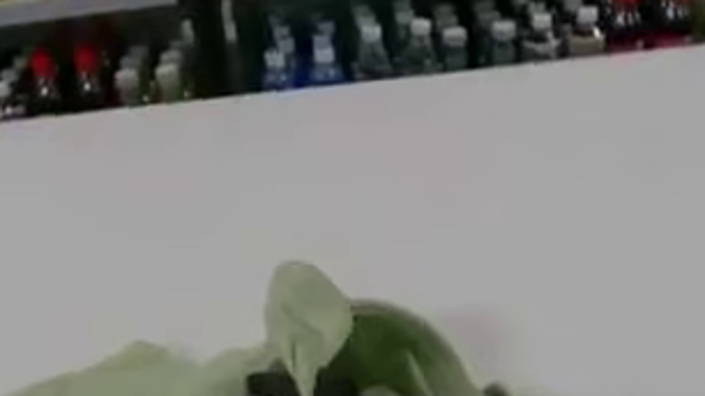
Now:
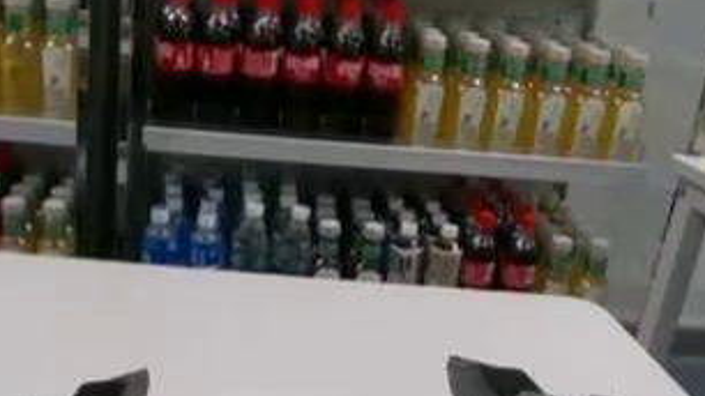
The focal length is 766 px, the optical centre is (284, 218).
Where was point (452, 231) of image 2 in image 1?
[590, 14]
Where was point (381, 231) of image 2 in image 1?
[510, 29]
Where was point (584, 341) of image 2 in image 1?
out of view
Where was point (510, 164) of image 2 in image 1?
out of view
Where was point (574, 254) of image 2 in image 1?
out of view
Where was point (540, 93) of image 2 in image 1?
out of view
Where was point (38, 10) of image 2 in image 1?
out of view
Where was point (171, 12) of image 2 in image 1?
out of view
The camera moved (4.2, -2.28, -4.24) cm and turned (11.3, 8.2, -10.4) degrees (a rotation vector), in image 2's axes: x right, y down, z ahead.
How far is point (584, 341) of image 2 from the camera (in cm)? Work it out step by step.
In image 1: out of view, so can't triangulate
Estimated depth ≈ 54.8 cm
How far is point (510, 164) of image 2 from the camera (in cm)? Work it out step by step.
In image 1: out of view, so can't triangulate
Estimated depth ≈ 131.5 cm
